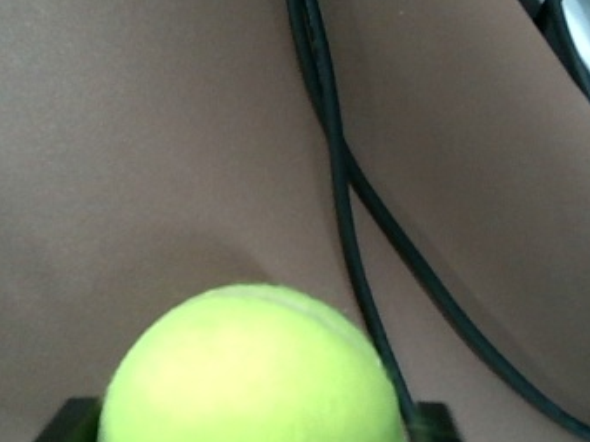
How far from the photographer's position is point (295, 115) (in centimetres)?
19.4

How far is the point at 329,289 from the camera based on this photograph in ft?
0.645

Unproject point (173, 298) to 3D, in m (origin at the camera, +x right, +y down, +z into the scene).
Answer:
(-0.033, 0.021, 0.183)

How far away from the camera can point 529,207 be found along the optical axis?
215mm

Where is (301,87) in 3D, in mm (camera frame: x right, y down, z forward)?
(2, -39, 195)

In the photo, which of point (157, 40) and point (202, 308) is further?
point (157, 40)

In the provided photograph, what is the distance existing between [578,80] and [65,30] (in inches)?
6.37

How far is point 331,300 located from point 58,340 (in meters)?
0.075

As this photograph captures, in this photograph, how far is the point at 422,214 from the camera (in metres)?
0.205

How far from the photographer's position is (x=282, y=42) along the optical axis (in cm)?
19.3

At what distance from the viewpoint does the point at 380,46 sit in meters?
0.202

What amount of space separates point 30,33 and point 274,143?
0.071m

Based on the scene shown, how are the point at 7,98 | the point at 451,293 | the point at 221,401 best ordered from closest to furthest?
1. the point at 221,401
2. the point at 7,98
3. the point at 451,293

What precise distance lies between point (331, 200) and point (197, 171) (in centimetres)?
4.0

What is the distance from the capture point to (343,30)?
0.199 meters

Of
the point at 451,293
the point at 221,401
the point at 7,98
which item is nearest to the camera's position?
the point at 221,401

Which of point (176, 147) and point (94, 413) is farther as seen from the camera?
point (176, 147)

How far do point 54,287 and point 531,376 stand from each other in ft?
0.479

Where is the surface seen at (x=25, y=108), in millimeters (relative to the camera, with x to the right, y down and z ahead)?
(-70, -29, 173)

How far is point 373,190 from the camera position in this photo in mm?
199

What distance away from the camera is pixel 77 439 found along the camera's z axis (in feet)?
0.474

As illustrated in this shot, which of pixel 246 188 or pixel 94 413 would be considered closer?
pixel 94 413

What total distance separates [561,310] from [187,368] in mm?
132
